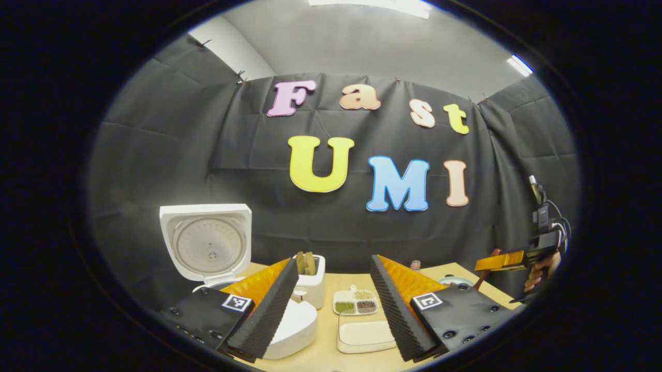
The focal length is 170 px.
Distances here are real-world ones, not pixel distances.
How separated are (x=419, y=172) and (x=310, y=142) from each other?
676 mm

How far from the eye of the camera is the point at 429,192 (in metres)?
0.869

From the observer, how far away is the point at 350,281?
72.0 centimetres

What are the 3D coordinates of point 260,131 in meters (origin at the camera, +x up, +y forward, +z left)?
(0.418, 0.919, 0.448)

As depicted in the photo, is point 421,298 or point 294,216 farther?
point 294,216

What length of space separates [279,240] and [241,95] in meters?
1.232

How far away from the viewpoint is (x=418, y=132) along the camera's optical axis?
88.6cm

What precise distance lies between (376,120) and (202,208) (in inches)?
39.18

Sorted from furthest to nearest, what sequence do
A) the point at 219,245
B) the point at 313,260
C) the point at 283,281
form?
the point at 313,260
the point at 219,245
the point at 283,281

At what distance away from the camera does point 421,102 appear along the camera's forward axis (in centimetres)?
87.7

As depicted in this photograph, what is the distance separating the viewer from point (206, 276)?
32.7 cm

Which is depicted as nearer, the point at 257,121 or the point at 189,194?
the point at 189,194

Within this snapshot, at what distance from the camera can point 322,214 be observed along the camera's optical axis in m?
0.901

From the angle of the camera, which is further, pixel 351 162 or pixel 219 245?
pixel 351 162

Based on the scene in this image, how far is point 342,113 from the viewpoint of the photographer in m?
0.922

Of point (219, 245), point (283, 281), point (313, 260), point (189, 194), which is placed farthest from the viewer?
point (189, 194)

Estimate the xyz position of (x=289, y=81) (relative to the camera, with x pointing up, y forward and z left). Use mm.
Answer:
(907, 951, 306)

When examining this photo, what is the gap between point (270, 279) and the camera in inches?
4.03

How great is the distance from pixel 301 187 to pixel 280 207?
180mm

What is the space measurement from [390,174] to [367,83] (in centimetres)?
75.5

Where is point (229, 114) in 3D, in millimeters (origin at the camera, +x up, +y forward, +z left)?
(624, 921, 743)

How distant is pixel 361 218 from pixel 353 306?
0.533m

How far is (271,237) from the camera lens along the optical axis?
2.950 feet
